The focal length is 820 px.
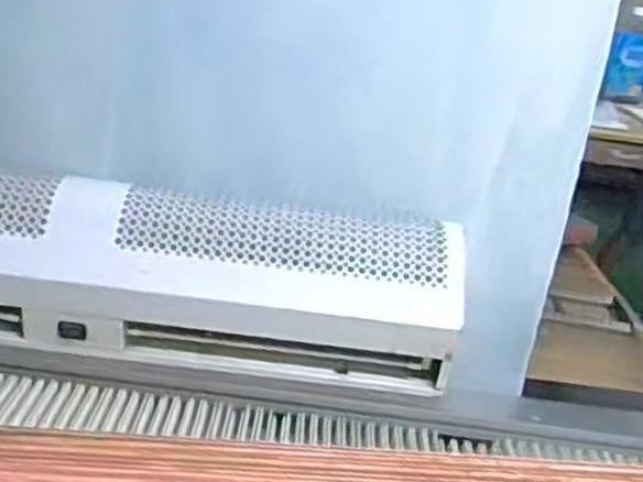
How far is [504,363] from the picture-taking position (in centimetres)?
116.2

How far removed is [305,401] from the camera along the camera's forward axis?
99.6cm

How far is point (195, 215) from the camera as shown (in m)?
0.99

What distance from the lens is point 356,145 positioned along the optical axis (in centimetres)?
106.9

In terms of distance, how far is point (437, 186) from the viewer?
3.558ft

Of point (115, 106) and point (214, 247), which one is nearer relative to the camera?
point (214, 247)

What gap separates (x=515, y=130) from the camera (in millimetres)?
1075

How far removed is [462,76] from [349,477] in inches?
31.99

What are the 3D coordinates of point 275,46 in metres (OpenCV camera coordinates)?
(-0.059, -0.246, 1.049)

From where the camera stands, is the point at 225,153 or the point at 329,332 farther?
the point at 225,153

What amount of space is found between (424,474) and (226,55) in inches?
33.19

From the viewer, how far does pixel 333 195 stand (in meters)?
1.08

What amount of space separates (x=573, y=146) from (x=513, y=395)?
1.195 ft

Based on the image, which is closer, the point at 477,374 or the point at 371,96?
the point at 371,96

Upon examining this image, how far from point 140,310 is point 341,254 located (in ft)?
0.82

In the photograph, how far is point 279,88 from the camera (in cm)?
106.3

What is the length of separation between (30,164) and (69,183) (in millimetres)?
134

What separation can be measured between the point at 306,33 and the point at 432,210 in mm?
279

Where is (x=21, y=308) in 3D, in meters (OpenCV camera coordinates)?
(-0.355, 0.080, 0.958)

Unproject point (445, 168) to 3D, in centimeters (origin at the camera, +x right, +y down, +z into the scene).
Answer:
(15.9, -9.3, 107.8)

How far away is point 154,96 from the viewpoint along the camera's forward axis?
42.20 inches
